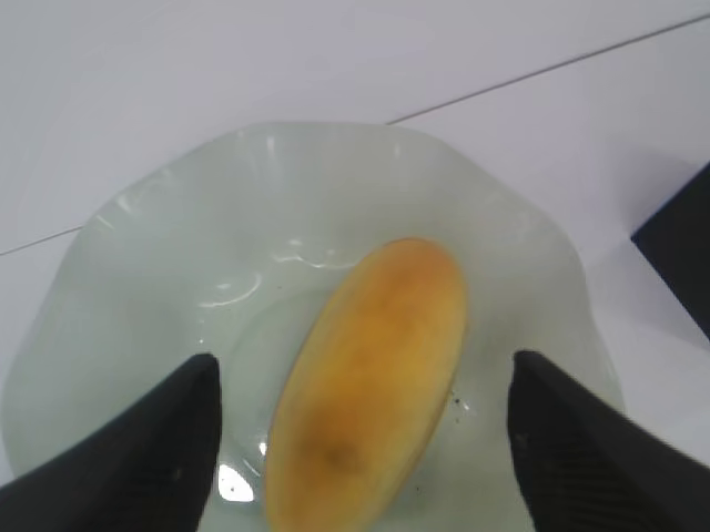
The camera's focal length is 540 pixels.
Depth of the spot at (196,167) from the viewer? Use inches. 9.0
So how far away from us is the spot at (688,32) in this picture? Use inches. 12.7
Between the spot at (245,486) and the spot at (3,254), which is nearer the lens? spot at (245,486)
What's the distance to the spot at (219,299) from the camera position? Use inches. 10.0
